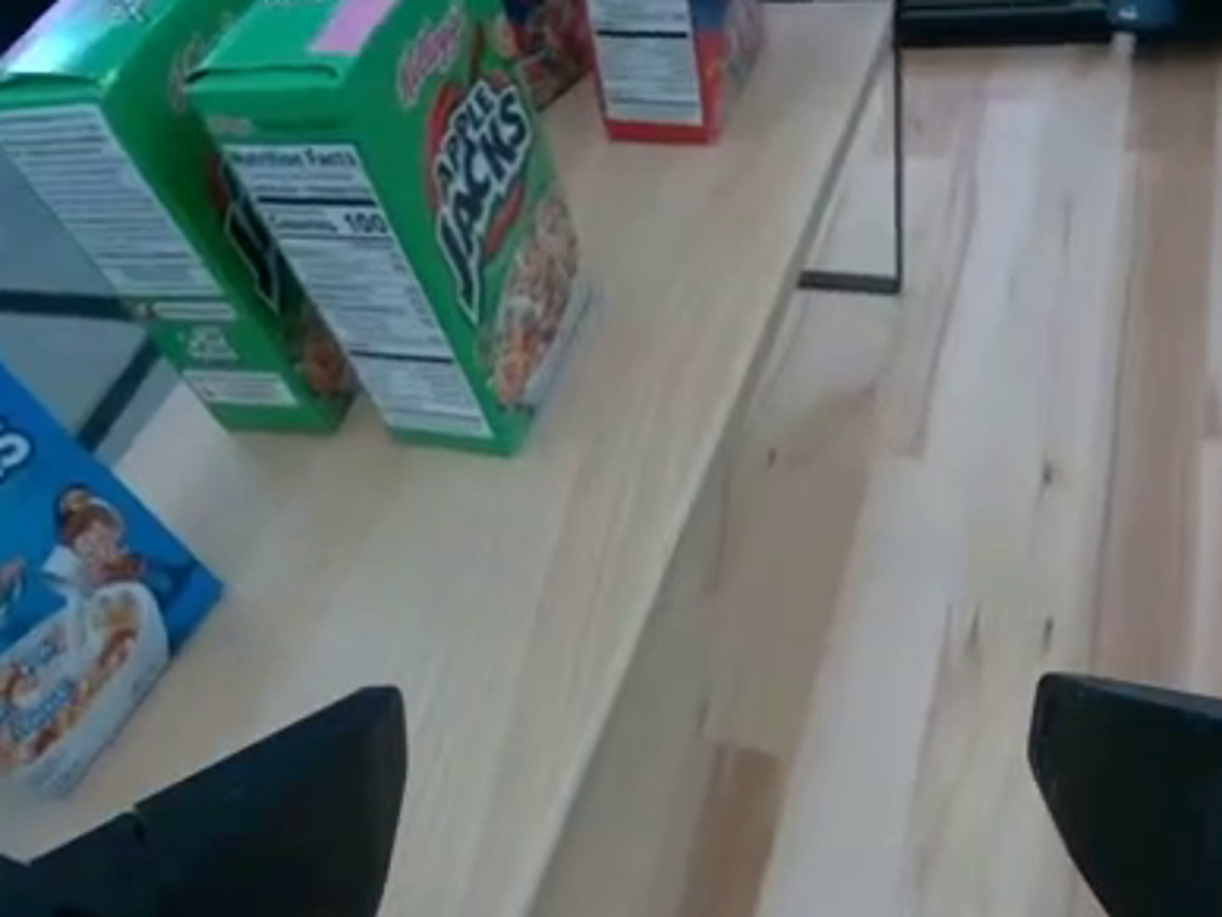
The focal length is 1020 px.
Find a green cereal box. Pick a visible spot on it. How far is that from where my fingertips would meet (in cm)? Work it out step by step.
Where the fingertips would meet: pixel (715, 730), depth ≈ 11.0 cm
Green cereal box: pixel (354, 86), depth ≈ 21.1 cm
Ahead = object depth − fingertip depth = 21.1 − 11.0 = 10.1 cm
Right of the fingertips ≈ -6.6 cm
Down from the fingertips ≈ -11.6 cm
Straight-line distance = √(ahead² + right² + down²) = √(10.1² + (-6.6)² + (-11.6)²) = 16.7 cm
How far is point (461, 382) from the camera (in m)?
0.28
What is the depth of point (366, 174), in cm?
22.5
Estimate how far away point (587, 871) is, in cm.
37.9
